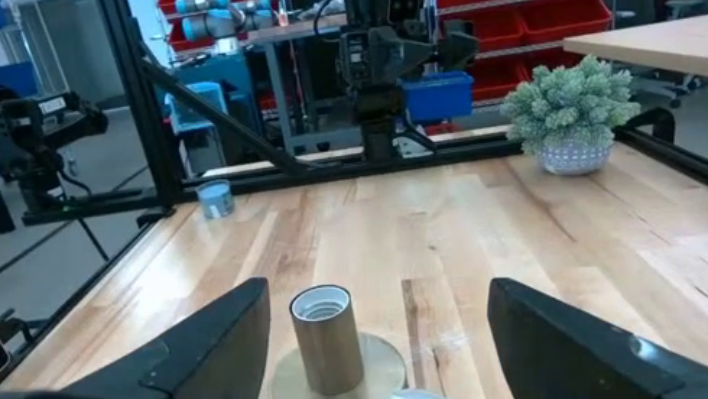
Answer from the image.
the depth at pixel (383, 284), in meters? 0.451
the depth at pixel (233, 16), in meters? 2.394
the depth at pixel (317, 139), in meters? 2.696
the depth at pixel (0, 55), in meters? 3.673
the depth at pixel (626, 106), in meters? 0.570
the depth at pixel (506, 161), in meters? 0.705
